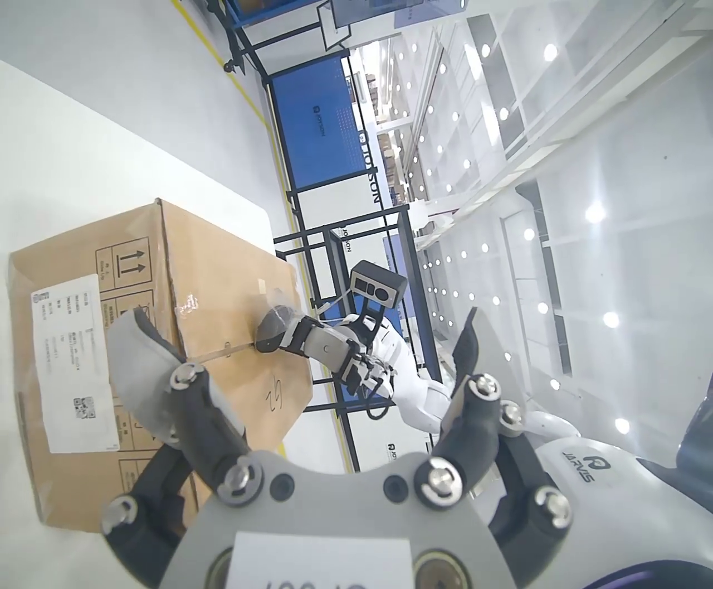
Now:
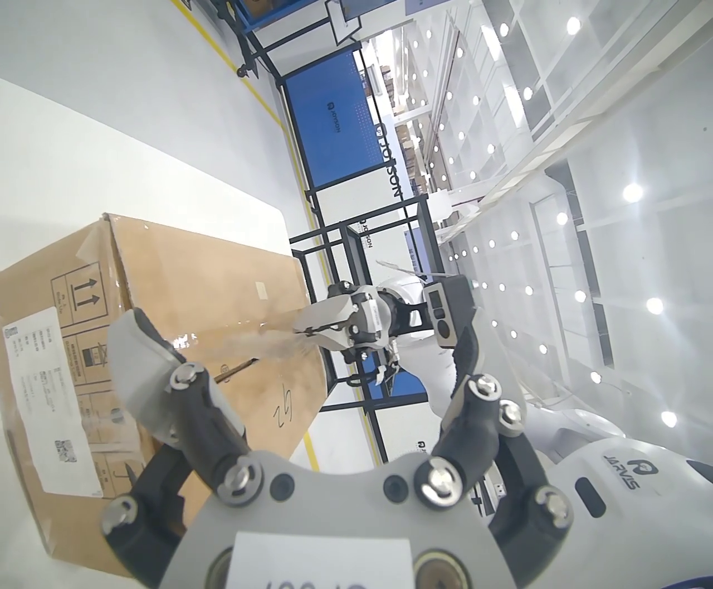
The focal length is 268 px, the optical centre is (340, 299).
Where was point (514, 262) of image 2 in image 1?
[484, 273]
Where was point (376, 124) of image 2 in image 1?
[360, 130]
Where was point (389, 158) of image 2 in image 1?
[370, 165]
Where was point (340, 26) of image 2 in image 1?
[330, 32]
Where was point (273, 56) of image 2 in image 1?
[261, 54]
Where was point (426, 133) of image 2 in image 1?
[407, 144]
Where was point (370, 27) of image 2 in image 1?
[359, 36]
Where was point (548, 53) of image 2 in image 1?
[525, 77]
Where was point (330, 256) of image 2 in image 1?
[308, 258]
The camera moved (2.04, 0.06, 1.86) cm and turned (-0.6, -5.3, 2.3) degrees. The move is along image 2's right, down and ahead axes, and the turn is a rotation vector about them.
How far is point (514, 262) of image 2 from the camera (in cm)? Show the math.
Match in image 1: (484, 273)
Lens distortion: small
Without the rotation = (484, 273) rotated by (0.6, 5.3, -2.3) degrees = (517, 262)
Shift in x = 517 - 514 = 3 px, too small to triangulate
Estimated depth ≈ 519.0 cm
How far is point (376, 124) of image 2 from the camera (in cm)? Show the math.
Match in image 1: (360, 130)
Lens distortion: small
Without the rotation = (360, 130) rotated by (0.6, 5.3, -2.3) degrees = (378, 123)
Shift in x = 378 - 376 = 2 px, too small to triangulate
Estimated depth ≈ 298.7 cm
